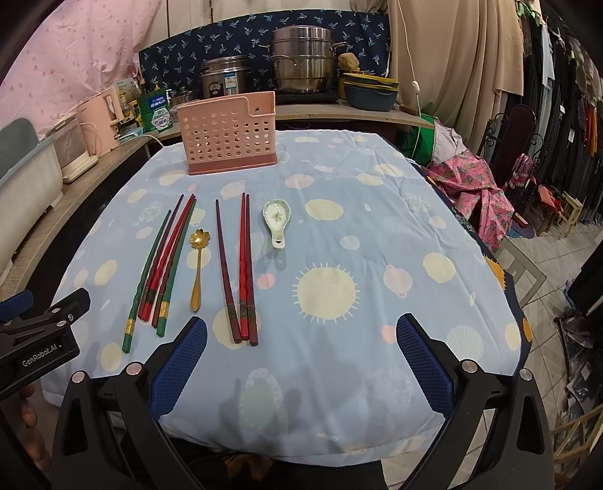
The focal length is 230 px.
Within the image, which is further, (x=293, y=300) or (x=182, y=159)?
(x=182, y=159)

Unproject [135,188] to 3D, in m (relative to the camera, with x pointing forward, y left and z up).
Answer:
(0.394, 0.360, 0.139)

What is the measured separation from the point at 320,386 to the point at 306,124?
0.832 metres

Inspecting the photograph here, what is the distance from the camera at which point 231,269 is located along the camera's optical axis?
0.830 feet

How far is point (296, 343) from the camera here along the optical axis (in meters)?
0.196

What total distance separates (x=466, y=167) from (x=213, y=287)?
1040mm

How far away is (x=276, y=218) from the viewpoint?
31.1 cm

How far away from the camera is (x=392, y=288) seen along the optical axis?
0.236m

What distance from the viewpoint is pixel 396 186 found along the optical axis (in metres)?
0.379

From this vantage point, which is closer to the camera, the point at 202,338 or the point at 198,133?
the point at 202,338

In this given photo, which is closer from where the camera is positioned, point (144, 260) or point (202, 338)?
point (202, 338)

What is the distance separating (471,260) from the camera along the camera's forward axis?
0.840ft

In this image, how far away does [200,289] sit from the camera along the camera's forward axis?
234mm

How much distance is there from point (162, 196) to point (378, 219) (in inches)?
14.65

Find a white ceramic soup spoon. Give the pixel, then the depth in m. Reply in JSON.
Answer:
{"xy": [277, 218], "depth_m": 0.312}

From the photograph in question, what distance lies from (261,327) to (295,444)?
11.0 centimetres

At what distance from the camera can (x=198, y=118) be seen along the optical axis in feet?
1.122

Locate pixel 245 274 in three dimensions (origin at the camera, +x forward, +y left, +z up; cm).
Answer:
(24.5, 6.2, -2.3)
